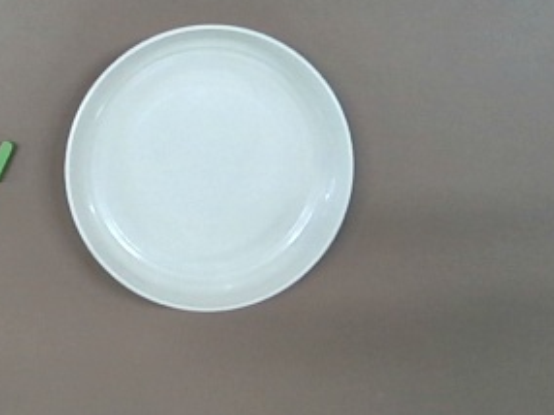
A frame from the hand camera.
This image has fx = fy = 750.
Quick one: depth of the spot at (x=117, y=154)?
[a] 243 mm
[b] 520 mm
[b]
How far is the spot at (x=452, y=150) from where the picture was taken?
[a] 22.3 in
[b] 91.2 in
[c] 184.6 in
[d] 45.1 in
[a]
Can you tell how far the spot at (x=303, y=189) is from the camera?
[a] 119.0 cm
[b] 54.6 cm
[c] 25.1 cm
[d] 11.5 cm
[b]
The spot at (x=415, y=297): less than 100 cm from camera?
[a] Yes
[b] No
[a]
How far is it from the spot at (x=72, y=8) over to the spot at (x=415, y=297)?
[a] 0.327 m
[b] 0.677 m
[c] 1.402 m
[a]
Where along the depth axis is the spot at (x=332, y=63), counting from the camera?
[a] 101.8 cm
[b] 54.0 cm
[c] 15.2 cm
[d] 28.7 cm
[b]
